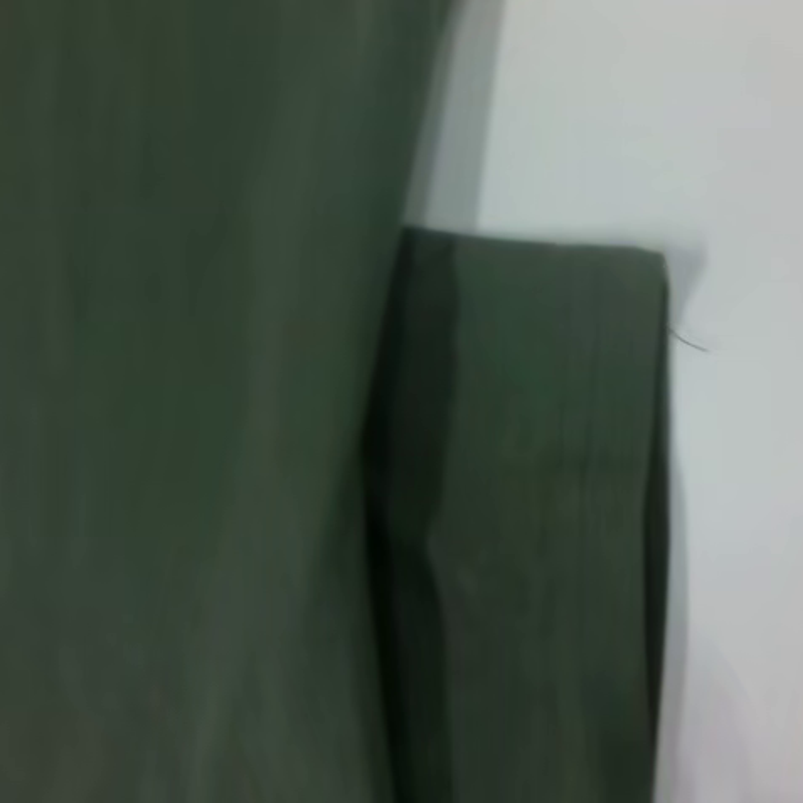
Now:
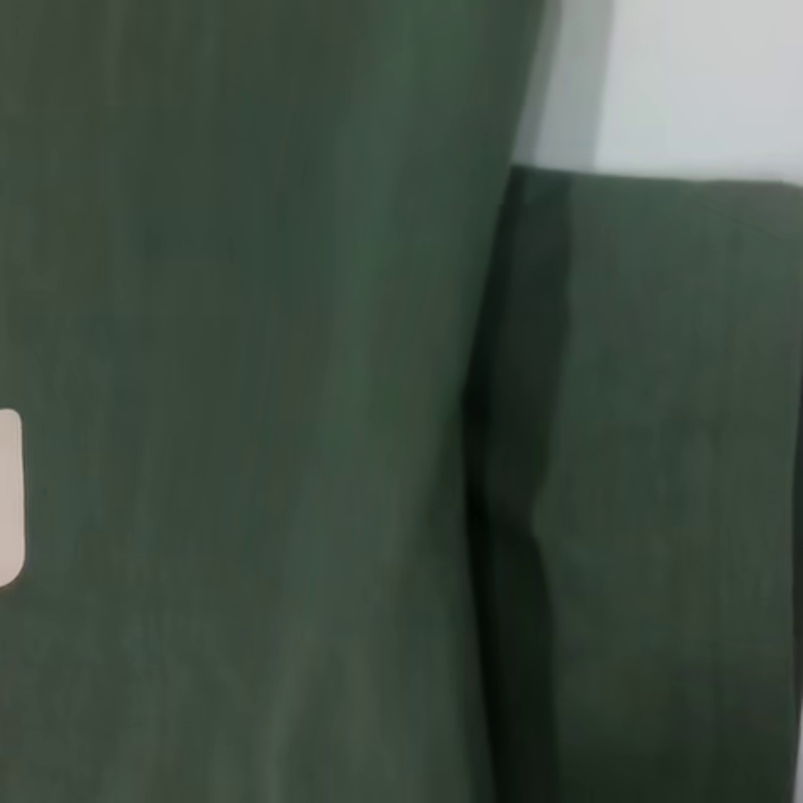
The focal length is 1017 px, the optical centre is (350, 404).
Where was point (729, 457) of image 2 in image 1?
[592, 490]
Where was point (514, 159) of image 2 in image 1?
[405, 219]
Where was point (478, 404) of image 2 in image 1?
[377, 443]
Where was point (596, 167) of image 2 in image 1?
[479, 229]
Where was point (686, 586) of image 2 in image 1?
[556, 606]
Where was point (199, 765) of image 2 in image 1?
[127, 778]
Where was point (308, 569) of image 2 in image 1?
[225, 596]
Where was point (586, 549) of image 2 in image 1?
[471, 574]
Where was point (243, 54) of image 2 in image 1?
[162, 117]
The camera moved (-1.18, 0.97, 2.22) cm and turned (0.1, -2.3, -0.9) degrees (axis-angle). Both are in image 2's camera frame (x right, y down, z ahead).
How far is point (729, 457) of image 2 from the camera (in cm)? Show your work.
Same point in image 1: (592, 490)
Lens distortion: small
With the camera's turn undone = (592, 490) rotated by (-0.1, 2.3, 0.9) degrees = (634, 497)
Parallax in x = 634 - 729 = -95 px
Pixels from centre = 634 - 350 = 284 px
Depth = (focal length · move right - pixels from centre · move ahead) / parallax = (1017 · (-1.18) - 284 · 2.22) / (-95) = (-1200.06 - 630.48) / (-95) = -1830.54 / (-95) = 19.3 cm
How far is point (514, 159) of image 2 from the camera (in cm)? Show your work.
Same point in image 1: (405, 219)
Lens distortion: small
With the camera's turn undone = (405, 219) rotated by (-0.1, 2.3, 0.9) degrees = (449, 221)
Parallax in x = 449 - 514 = -65 px
Pixels from centre = 449 - 350 = 99 px
Depth = (focal length · move right - pixels from centre · move ahead) / parallax = (1017 · (-1.18) - 99 · 2.22) / (-65) = (-1200.06 - 219.78) / (-65) = -1419.84 / (-65) = 21.8 cm
